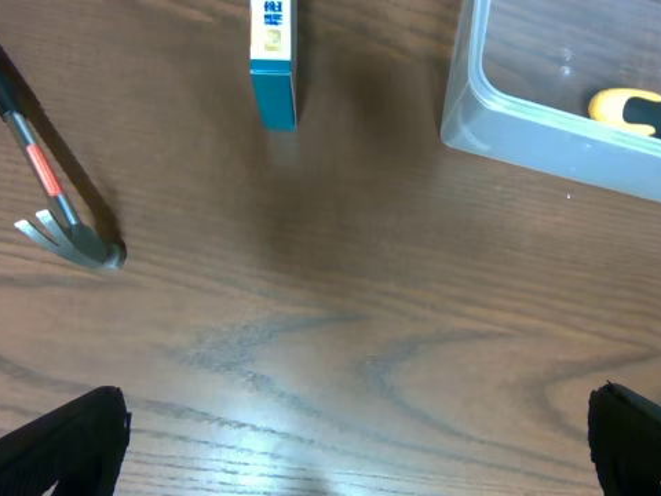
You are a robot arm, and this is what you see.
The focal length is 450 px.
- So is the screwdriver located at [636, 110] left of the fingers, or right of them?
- Right
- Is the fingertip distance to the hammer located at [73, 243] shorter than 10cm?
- No
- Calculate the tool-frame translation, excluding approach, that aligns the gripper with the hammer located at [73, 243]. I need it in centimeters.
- Left: 15.8cm, down: 3.0cm
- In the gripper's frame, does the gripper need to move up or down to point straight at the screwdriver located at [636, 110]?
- Up
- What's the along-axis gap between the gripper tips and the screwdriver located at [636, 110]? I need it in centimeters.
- 23.7cm
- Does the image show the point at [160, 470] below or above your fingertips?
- Below
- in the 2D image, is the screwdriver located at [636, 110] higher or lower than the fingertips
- Higher
